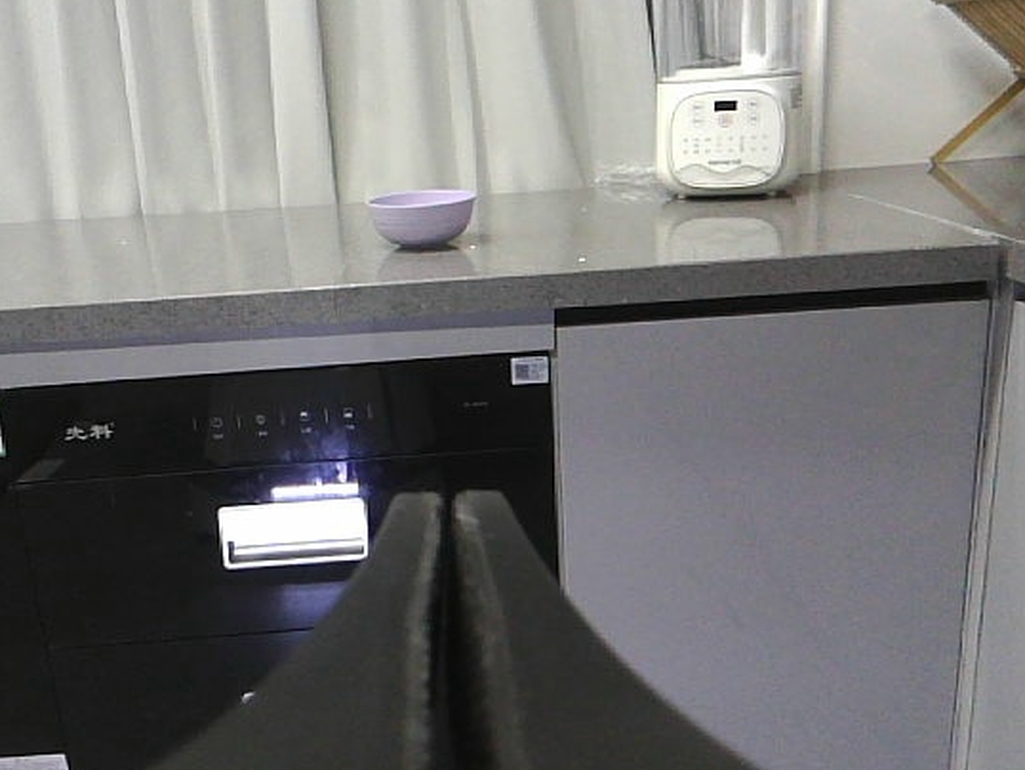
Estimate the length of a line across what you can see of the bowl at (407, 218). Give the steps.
Real size ~ 11.4 cm
Edge pixels: (372, 218), (469, 218)
Apparent size = 469 - 372 = 97 px
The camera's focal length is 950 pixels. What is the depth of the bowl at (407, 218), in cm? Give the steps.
Depth = focal length * real size / apparent size = 950 * 11.4 / 97 = 111.6 cm
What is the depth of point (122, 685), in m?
1.112
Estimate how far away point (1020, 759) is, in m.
1.015
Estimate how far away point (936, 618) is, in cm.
110.5
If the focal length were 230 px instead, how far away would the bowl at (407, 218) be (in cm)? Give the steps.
Depth = focal length * real size / apparent size = 230 * 11.4 / 97 = 27.0 cm
